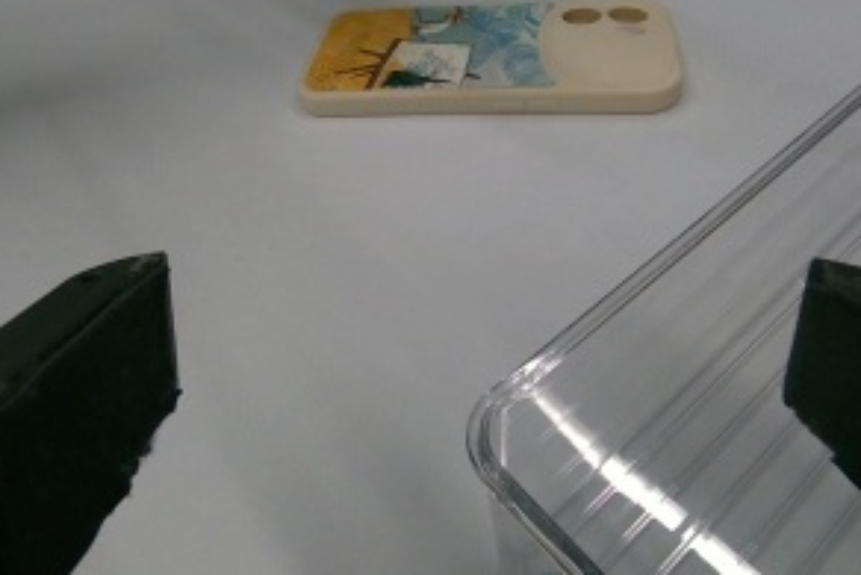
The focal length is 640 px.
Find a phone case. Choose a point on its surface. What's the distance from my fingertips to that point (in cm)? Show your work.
Where the fingertips would meet: pixel (465, 264), depth ≈ 11.2 cm
Phone case: pixel (546, 57), depth ≈ 28.4 cm
Forward = object depth − fingertip depth = 28.4 − 11.2 = 17.2 cm
Right of the fingertips ≈ 5.0 cm
Down from the fingertips ≈ -8.1 cm
Distance = √(forward² + right² + down²) = √(17.2² + 5.0² + (-8.1)²) = 19.7 cm
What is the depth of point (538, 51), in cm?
28.6
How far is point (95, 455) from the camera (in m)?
0.069
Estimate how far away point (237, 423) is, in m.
0.192
